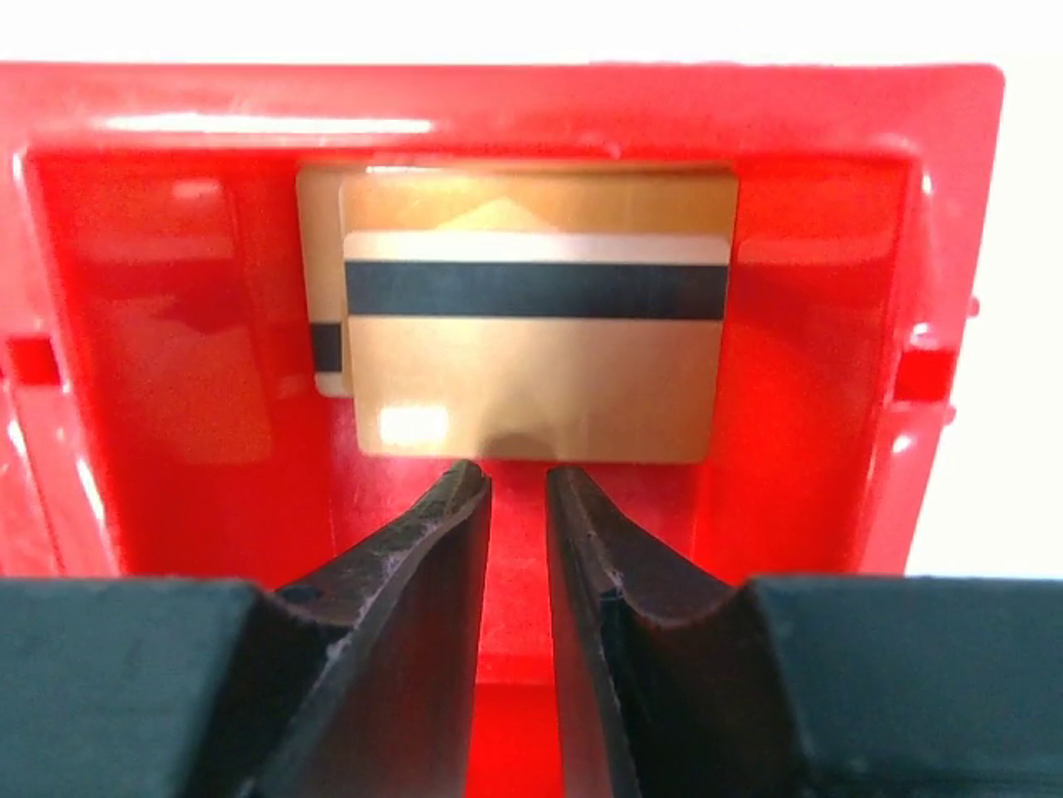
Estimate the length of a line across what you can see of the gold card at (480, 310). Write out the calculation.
True size ≈ 9.5 cm
Edges: (309, 306), (723, 317)
Size in the image = √((723 - 309)² + (317 - 306)²) = 414 px
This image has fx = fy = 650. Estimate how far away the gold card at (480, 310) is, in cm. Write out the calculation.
Depth = focal length × true size / size in the image = 650 × 9.5 / 414 = 14.9 cm
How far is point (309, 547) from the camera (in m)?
0.162
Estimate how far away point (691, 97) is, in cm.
7.3
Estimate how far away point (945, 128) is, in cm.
7.2
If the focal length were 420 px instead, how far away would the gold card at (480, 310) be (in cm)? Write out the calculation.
Depth = focal length × true size / size in the image = 420 × 9.5 / 414 = 9.6 cm
